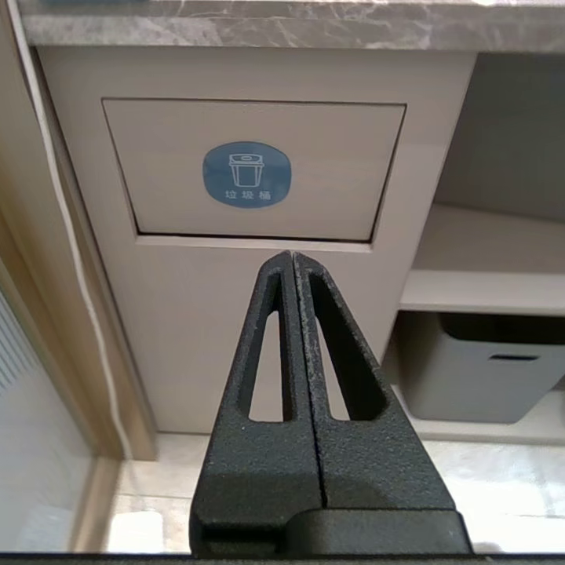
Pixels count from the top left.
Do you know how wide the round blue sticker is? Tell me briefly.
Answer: About 97 mm across.
